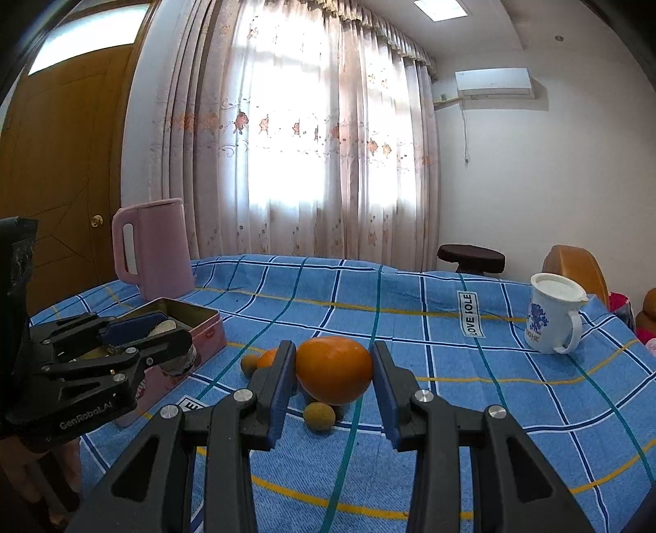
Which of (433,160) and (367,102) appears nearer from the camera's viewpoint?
(367,102)

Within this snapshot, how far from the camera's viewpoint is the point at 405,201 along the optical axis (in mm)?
2018

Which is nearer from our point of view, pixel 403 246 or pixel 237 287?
pixel 237 287

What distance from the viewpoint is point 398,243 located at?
6.831 ft

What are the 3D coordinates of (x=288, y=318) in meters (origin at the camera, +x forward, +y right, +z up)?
(0.397, -0.068, -0.058)

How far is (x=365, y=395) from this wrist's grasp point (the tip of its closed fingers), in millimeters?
134

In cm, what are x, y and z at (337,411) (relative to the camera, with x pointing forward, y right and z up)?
(20.6, 0.6, -11.7)

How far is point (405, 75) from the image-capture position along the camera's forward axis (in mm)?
1662

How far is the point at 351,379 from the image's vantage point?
0.339 ft

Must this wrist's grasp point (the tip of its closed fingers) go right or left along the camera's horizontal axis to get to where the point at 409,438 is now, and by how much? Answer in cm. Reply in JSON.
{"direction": "right", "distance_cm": 2.3}

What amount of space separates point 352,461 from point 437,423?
0.137m

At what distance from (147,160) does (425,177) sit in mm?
2174

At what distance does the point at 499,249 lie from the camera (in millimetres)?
1998

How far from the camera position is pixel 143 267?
17.11 inches

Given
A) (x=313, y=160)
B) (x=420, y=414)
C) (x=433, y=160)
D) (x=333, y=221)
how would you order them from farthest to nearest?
(x=433, y=160) > (x=333, y=221) > (x=313, y=160) > (x=420, y=414)

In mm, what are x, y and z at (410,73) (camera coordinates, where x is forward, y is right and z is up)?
(1686, 757, 1989)

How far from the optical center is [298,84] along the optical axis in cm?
113.6

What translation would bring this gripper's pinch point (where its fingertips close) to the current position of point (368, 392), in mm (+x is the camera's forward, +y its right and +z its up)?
(107, 38, -75)

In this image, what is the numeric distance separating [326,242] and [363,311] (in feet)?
3.847

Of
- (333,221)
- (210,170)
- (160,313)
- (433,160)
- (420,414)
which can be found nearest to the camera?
(420,414)

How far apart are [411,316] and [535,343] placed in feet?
0.690

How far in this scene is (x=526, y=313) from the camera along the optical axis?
1.098 ft

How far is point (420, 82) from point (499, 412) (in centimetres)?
282.4

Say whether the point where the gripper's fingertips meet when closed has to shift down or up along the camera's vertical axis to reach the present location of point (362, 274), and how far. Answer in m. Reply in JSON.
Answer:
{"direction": "up", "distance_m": 0.051}

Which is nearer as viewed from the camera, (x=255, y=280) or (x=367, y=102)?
(x=255, y=280)

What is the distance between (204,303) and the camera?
1.475ft

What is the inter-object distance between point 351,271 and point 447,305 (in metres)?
0.183
